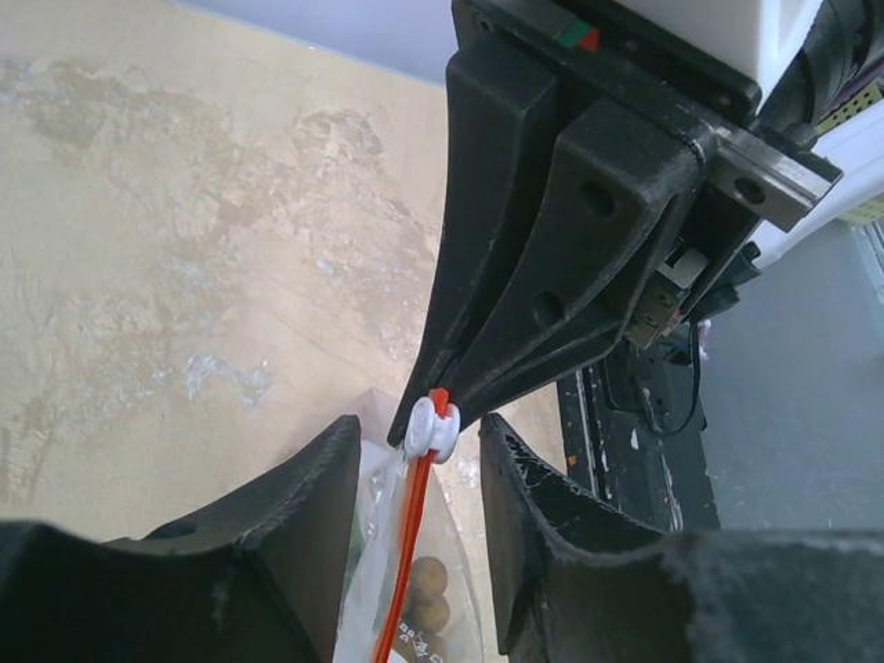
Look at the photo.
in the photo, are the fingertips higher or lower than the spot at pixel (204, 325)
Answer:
The fingertips are lower in the photo.
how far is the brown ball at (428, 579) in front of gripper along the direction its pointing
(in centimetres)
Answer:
3.5 cm in the pointing direction.
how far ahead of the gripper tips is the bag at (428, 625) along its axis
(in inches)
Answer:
Still 0.4 in.
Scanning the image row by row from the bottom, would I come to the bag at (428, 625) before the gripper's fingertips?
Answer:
Yes.
